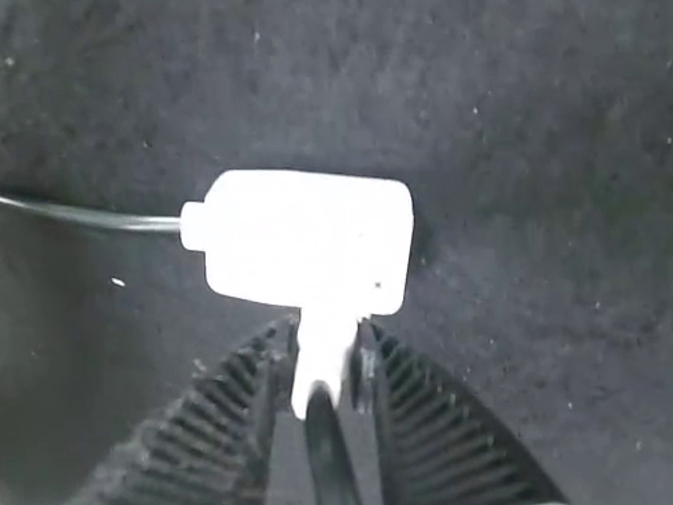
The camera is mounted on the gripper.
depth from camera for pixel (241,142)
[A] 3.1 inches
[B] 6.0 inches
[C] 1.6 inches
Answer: B
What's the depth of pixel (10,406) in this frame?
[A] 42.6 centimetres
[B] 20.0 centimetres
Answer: B
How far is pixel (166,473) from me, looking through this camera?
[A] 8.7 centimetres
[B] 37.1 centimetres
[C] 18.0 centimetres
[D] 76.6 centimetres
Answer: A
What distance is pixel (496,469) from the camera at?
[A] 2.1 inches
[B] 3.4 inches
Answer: B
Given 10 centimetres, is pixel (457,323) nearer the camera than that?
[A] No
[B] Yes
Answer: A
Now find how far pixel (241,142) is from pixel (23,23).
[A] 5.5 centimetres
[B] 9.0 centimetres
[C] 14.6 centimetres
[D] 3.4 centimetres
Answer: A
